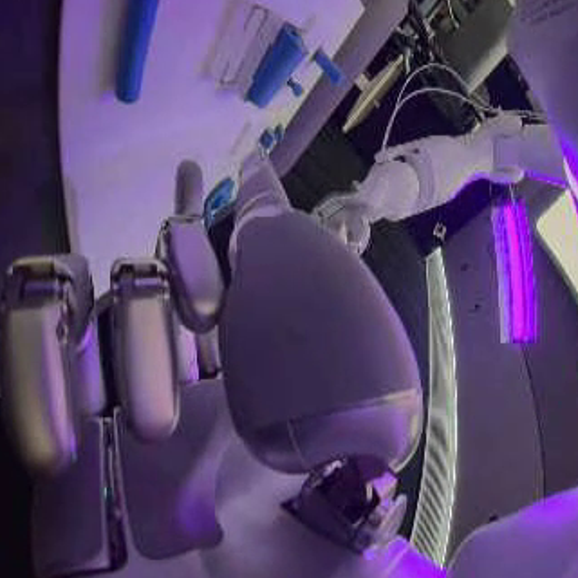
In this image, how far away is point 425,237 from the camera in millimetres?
3042

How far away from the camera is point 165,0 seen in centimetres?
7.3

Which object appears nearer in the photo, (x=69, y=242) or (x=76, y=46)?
(x=76, y=46)

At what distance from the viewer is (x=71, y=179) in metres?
0.10

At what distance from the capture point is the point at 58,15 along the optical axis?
40mm

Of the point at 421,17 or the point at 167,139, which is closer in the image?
the point at 167,139

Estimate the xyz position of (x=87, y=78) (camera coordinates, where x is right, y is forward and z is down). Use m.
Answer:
(-0.095, 0.070, -0.080)

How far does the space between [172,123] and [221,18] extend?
2.98 inches

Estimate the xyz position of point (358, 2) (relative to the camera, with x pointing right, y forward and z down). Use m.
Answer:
(0.113, 0.228, -0.293)

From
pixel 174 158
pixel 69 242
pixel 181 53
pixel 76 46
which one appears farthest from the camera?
pixel 174 158

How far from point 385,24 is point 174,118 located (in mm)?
544

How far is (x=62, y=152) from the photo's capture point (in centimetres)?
8.6

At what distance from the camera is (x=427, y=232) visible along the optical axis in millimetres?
3002

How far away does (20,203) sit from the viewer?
0.08 m

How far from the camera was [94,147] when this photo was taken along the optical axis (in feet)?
0.34

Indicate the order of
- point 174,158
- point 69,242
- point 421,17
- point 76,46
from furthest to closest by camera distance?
point 421,17, point 174,158, point 69,242, point 76,46

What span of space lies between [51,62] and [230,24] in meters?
0.12

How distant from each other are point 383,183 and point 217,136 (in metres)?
0.29

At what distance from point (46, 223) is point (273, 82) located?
0.652 feet

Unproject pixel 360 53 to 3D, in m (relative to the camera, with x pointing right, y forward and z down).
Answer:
(0.176, 0.416, -0.391)

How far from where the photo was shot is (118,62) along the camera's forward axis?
0.258 ft

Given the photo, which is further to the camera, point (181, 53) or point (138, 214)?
point (138, 214)

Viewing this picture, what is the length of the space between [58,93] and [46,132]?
0.071ft
